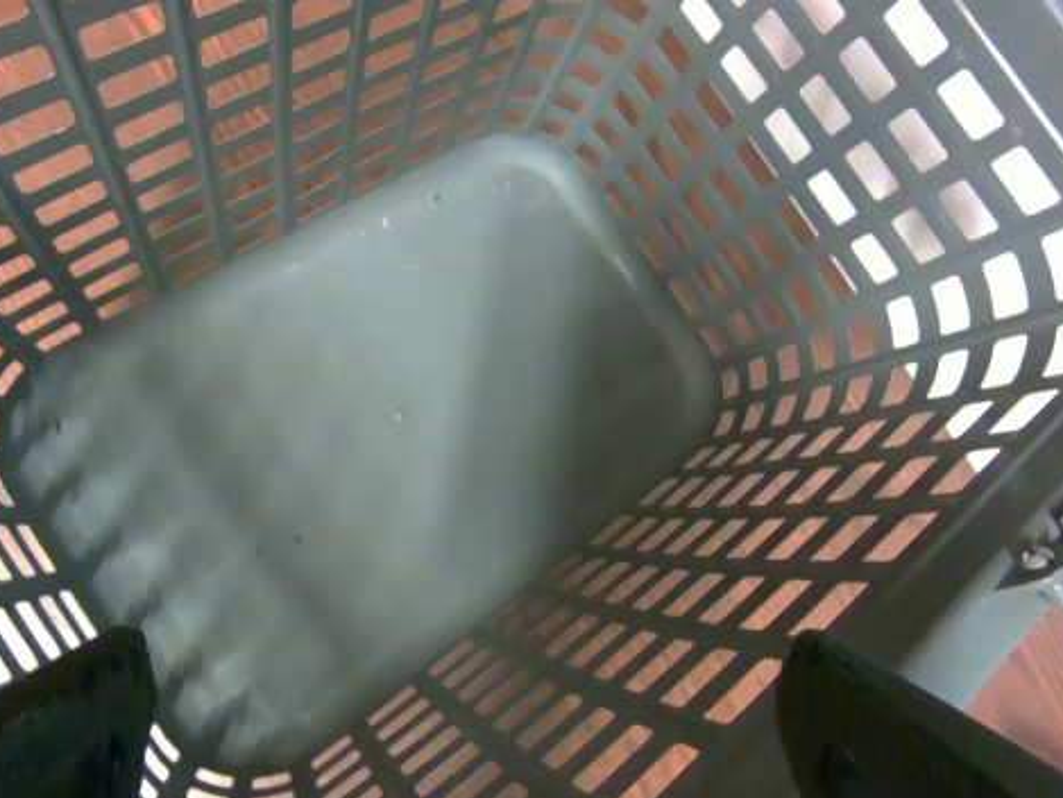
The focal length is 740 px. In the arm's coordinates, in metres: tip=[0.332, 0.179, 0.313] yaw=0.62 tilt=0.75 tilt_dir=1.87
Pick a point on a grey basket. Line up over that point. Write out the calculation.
Grey basket: pixel (866, 177)
Spot straight below the gripper: (298, 615)
Offset right in the picture ≈ 0.194 m
Offset up in the picture ≈ 0.166 m
Picture right, in the arm's axes = (cos(yaw), sin(yaw)) = (cos(0.62), sin(0.62)) = (0.814, 0.581)
Picture up, in the arm's axes = (-sin(yaw), cos(yaw)) = (-0.581, 0.814)
Move = offset right * picture right + offset up * picture up = 0.194 * (0.814, 0.581) + 0.166 * (-0.581, 0.814) = (0.061, 0.248) m
New position = tip + move = (0.332, 0.179) + (0.061, 0.248) = (0.393, 0.427) m
Length of the move = sqrt(0.061^2 + 0.248^2) = 0.255 m
Already lined up (within 0.02 m)? 0.255 >= 0.02, so no
